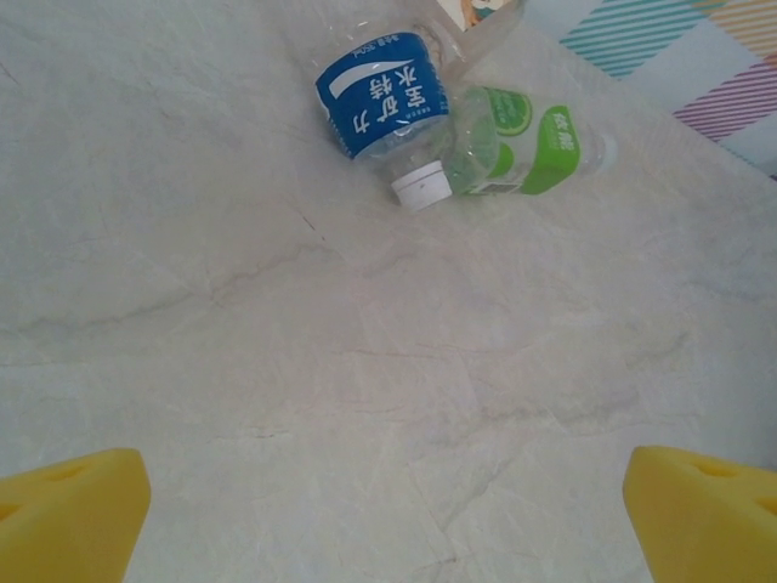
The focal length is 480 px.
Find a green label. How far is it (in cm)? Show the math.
Position in the image: (556, 158)
Opposite edges: (545, 190), (568, 110)
Apparent size = √((568 - 545)² + (190 - 110)²) = 83 px
Real size ≈ 5.4 cm
Distance from the camera = focal length · real size / apparent size = 480 · 5.4 / 83 = 31.2 cm
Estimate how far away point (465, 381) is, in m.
0.29
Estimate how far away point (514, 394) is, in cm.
30.6
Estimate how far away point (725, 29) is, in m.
0.42
